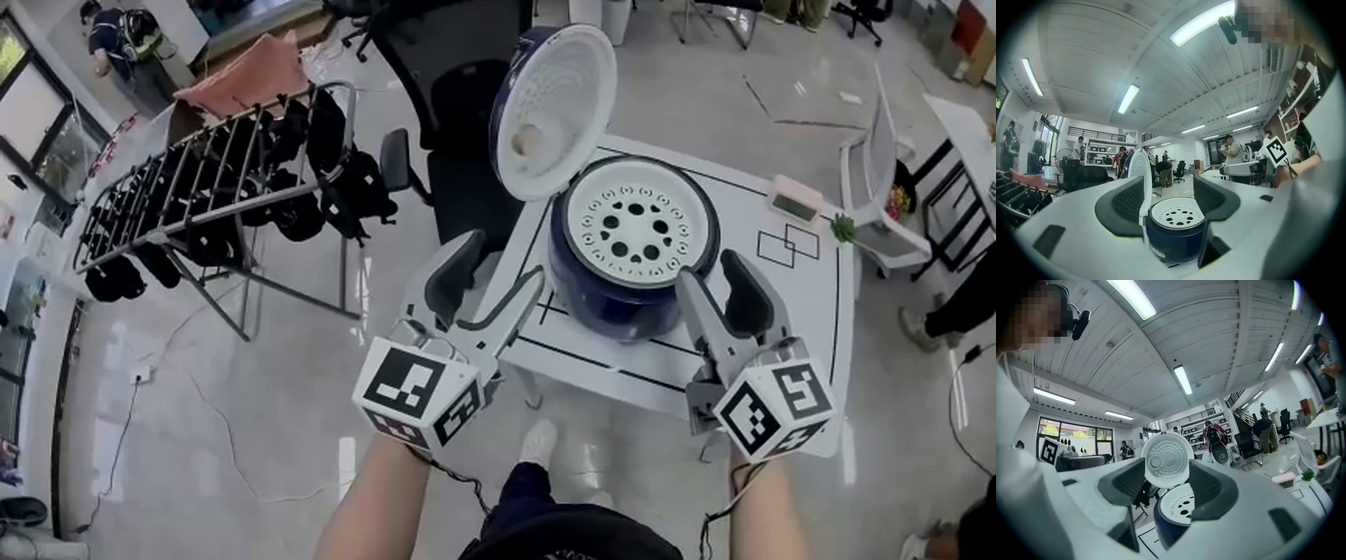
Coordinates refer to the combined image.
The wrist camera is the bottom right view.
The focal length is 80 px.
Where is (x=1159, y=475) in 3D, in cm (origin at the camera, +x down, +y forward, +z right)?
(24.9, 32.6, -3.3)

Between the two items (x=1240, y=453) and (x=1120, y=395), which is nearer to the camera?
(x=1240, y=453)

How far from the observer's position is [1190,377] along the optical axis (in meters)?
2.203

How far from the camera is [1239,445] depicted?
1.739m

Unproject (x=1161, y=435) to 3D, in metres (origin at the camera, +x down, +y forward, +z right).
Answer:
(0.076, 0.386, -0.026)

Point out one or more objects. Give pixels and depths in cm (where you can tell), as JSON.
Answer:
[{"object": "pot", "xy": [1176, 515]}, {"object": "lid", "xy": [1168, 460], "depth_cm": 36.7}]

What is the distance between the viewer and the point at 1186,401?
10.543ft

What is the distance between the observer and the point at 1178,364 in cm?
171.7

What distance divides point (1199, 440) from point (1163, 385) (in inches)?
92.89

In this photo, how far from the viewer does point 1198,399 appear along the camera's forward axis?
353.8 centimetres

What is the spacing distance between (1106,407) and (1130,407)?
0.924 metres

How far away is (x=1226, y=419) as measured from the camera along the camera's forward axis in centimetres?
272.1

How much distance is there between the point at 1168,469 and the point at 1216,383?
3.329 m

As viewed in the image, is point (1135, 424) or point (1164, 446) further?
point (1135, 424)

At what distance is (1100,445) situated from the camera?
10.687 feet

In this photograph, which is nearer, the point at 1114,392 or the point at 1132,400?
the point at 1114,392

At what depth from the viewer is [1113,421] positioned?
3.983 metres

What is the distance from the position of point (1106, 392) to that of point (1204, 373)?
2861 mm
